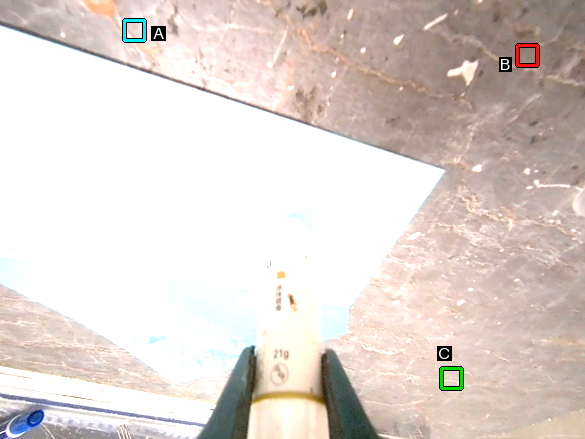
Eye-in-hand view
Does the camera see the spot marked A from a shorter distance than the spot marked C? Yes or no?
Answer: Yes
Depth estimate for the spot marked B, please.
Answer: About 10 centimeters
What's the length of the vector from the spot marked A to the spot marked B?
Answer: About 15 centimeters
